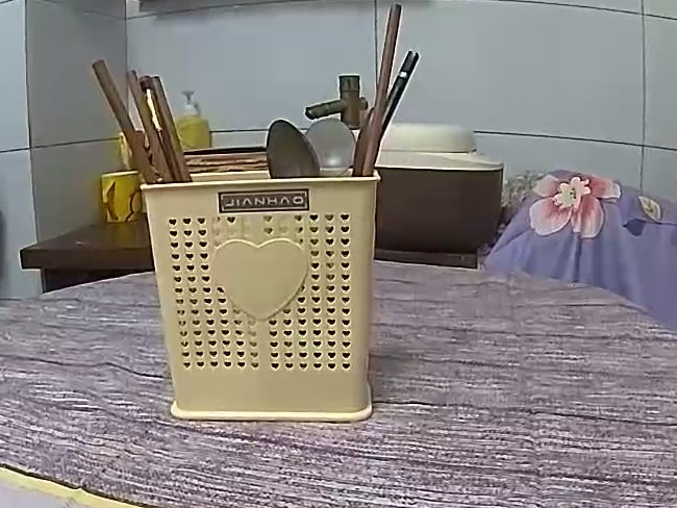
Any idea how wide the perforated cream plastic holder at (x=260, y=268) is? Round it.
5 in

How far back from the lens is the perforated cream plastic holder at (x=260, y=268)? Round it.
15 in

